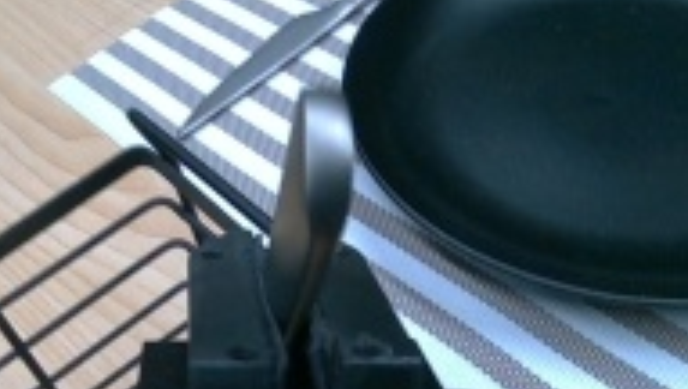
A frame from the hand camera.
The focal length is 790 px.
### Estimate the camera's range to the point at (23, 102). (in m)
The point at (23, 102) sits about 0.381 m away.

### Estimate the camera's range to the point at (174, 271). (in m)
The point at (174, 271) sits about 0.306 m away.

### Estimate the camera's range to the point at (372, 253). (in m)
The point at (372, 253) sits about 0.306 m away.

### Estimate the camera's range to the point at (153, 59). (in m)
The point at (153, 59) sits about 0.394 m away.

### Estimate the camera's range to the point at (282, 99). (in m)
The point at (282, 99) sits about 0.366 m away.

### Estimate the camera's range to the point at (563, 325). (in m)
The point at (563, 325) sits about 0.281 m away.

